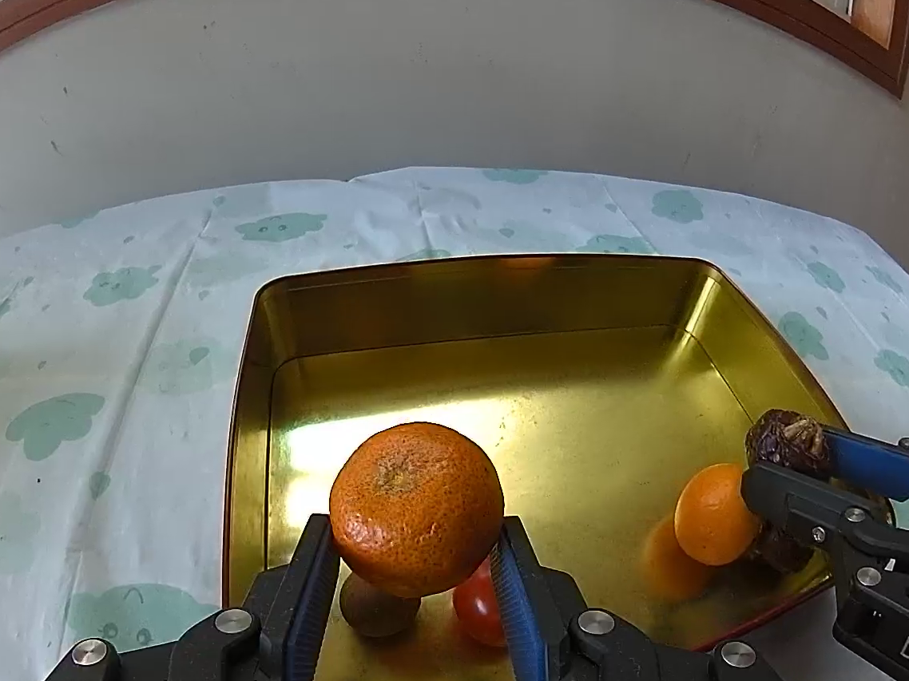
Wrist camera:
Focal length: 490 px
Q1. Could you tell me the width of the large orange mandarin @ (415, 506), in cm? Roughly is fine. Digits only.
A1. 4

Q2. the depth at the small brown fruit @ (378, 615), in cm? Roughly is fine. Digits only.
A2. 14

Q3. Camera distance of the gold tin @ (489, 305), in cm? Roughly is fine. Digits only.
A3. 24

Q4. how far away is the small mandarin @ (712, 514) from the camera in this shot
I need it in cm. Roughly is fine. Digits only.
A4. 15

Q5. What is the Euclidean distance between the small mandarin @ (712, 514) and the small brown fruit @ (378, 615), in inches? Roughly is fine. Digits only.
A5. 5

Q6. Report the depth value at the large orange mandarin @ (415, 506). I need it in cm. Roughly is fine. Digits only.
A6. 10

